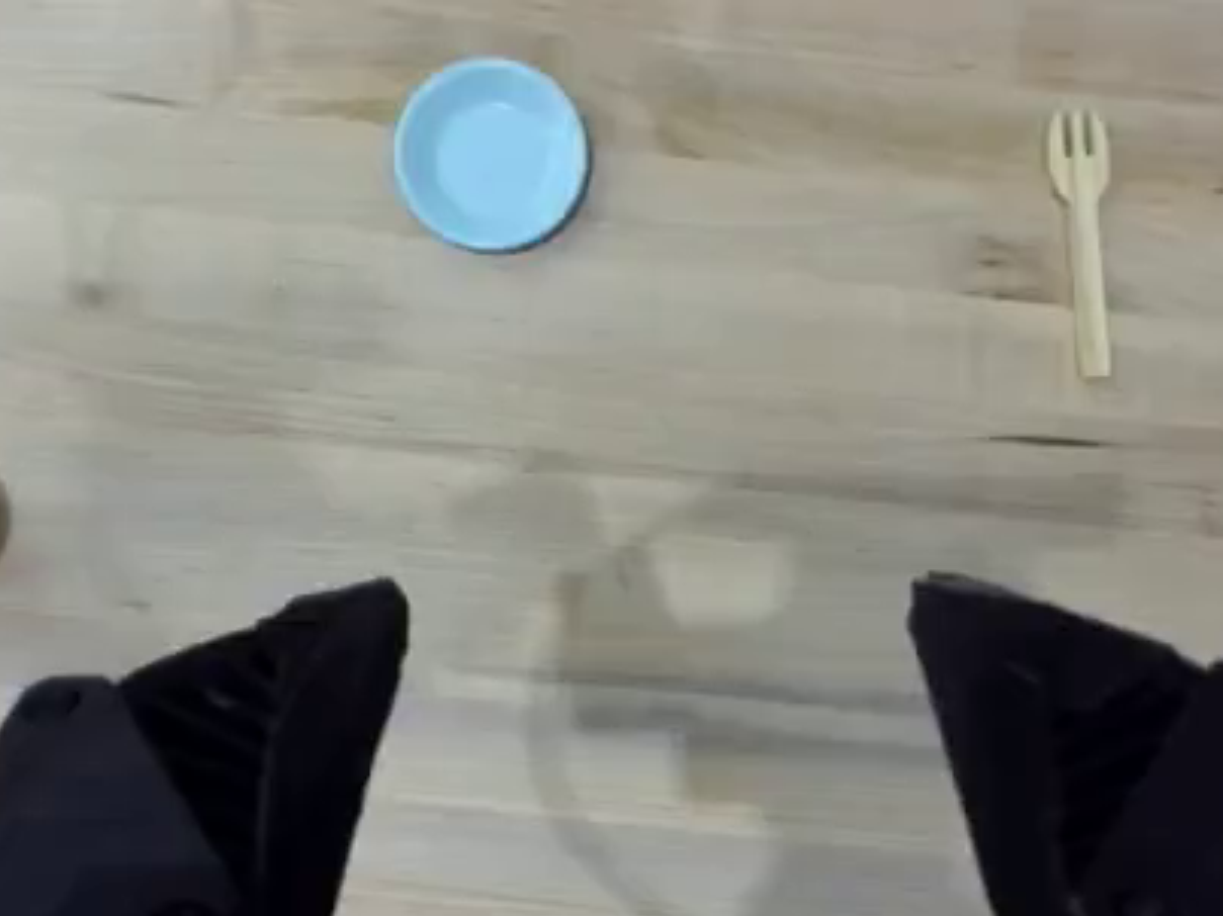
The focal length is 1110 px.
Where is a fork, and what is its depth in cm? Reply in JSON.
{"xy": [1084, 195], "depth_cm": 47.0}
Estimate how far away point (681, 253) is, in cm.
46.9
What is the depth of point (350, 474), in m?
0.464
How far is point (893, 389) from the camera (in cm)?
47.1
